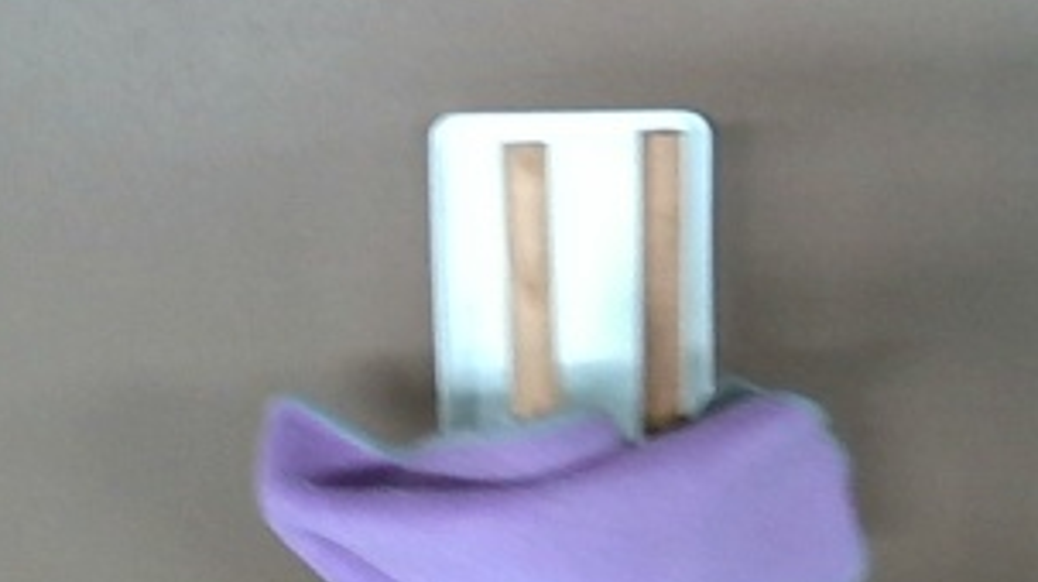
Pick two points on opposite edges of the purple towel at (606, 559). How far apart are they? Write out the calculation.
True size ~ 18.6 cm
Edge pixels: (314, 564), (865, 556)
Size in the image = sqrt((865 - 314)**2 + (564 - 556)**2) = 551 px
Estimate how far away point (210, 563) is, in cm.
53.1
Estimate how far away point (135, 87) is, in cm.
50.1
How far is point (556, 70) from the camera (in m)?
0.510
